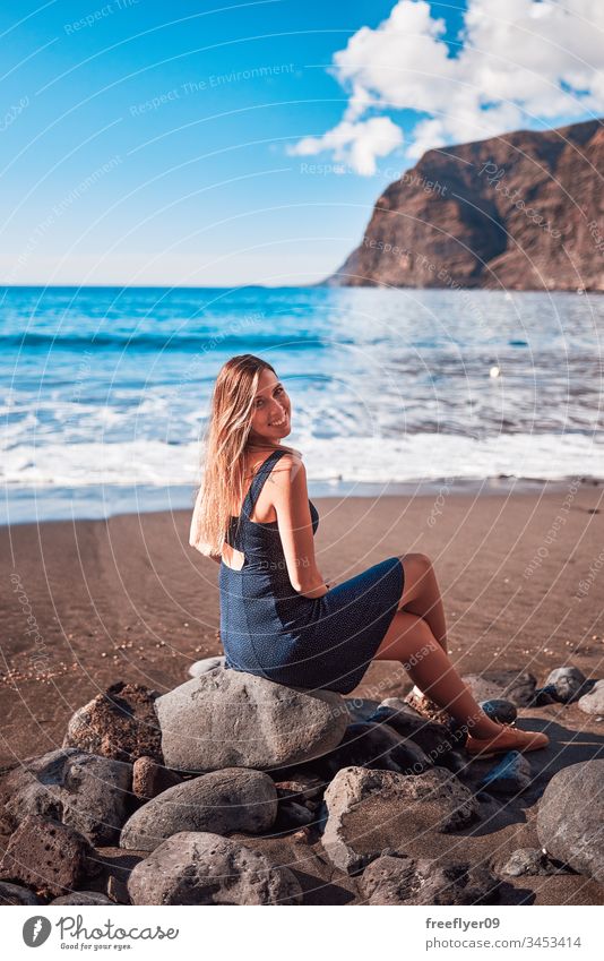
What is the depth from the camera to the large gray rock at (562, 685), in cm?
525.8
